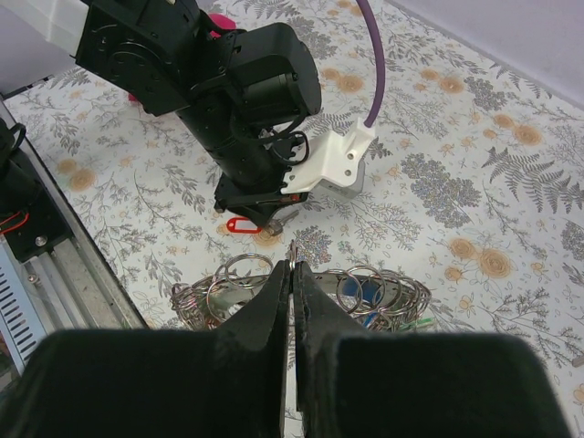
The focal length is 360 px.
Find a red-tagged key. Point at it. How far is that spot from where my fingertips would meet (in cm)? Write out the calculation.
Where the fingertips would meet: at (293, 267), depth ~ 14.9 cm
Red-tagged key: at (242, 225), depth ~ 47.5 cm
Ahead = object depth - fingertip depth = 47.5 - 14.9 = 32.6 cm
Right of the fingertips ~ -7.0 cm
Down from the fingertips ~ -1.5 cm
Total distance = sqrt(ahead**2 + right**2 + down**2) = sqrt(32.6**2 + (-7.0)**2 + (-1.5)**2) = 33.4 cm
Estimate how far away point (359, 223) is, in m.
0.474
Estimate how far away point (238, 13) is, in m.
0.717
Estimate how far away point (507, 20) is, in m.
0.606
